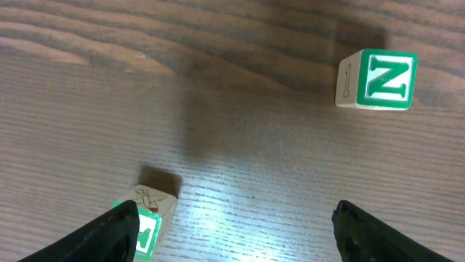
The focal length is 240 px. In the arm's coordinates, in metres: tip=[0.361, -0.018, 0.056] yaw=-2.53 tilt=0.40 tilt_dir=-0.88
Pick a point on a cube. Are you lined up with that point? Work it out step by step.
Cube: at (376, 73)
Going straight down, the gripper lands at: (236, 175)
Gap right in the image ≈ 0.074 m
Gap up in the image ≈ 0.063 m
Image right, in the arm's axes = (cos(yaw), sin(yaw)) = (cos(-2.53), sin(-2.53)) = (-0.819, -0.574)
Image up, in the arm's axes = (-sin(yaw), cos(yaw)) = (0.574, -0.819)
Move = gap right × image right + gap up × image up = 0.074 × (-0.819, -0.574) + 0.063 × (0.574, -0.819) = (-0.024, -0.094) m
New position = tip + move = (0.361, -0.018) + (-0.024, -0.094) = (0.337, -0.112) m
Length of the move = √((-0.024)² + (-0.094)²) = 0.097 m
Lined up (within 0.02 m)? 0.097 ≥ 0.02, so no
